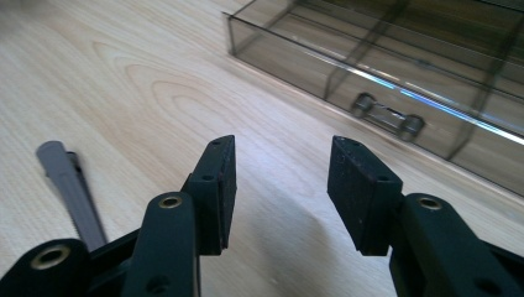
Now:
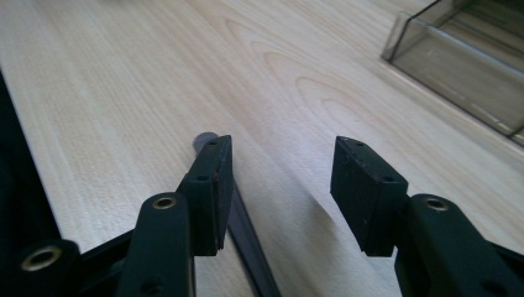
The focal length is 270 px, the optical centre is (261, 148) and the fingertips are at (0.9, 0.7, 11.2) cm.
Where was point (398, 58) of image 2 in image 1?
[241, 52]
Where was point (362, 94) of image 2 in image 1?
[209, 86]
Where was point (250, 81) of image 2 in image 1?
[110, 92]
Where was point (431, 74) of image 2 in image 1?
[267, 61]
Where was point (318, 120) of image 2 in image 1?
[167, 115]
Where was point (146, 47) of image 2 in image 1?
[11, 78]
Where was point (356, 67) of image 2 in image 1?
[207, 65]
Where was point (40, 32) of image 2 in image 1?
out of view
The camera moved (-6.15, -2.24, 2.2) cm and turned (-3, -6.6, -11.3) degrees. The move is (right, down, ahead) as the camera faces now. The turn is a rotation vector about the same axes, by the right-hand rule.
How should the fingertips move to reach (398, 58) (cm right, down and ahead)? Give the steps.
Match in image 1: (241, 52)
Lens distortion: small
Corrected for the turn = (241, 52) rotated by (3, 6.6, 11.3) degrees = (293, 37)
Shift in x = 293 - 398 = -105 px
Pixels from centre = 293 - 261 = 32 px
Depth = (focal length · move right - pixels from centre · move ahead) / shift = (270 · (-6.15) - 32 · 2.2) / (-105) = (-1660.5 - 70.4) / (-105) = -1730.9 / (-105) = 16.5 cm
Right of the camera = (x - centre x) · depth / focal length = (398 - 261) · 16.5 / 270 = 8.4 cm
Down from the camera = (y - centre y) · depth / focal length = (58 - 148) · 16.5 / 270 = -5.5 cm
Offset = (right, down, depth) - fingertips = (8.4, -5.5, 16.5) - (0.9, 0.7, 11.2) = (7.5, -6.2, 5.3) cm
Between the fingers? no
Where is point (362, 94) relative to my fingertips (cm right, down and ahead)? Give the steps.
Match in image 1: (209, 86)
Lens distortion: small
Corrected for the turn = (209, 86) rotated by (3, 6.6, 11.3) degrees = (254, 66)
Shift in x = 254 - 362 = -108 px
Pixels from centre = 254 - 261 = -7 px
Depth = (focal length · move right - pixels from centre · move ahead) / shift = (270 · (-6.15) - (-7) · 2.2) / (-108) = (-1660.5 - (-15.4)) / (-108) = -1645.1 / (-108) = 15.2 cm
Right of the camera = (x - centre x) · depth / focal length = (362 - 261) · 15.2 / 270 = 5.7 cm
Down from the camera = (y - centre y) · depth / focal length = (94 - 148) · 15.2 / 270 = -3.0 cm
Offset = (right, down, depth) - fingertips = (5.7, -3.0, 15.2) - (0.9, 0.7, 11.2) = (4.8, -3.7, 4.0) cm
Between the fingers? no
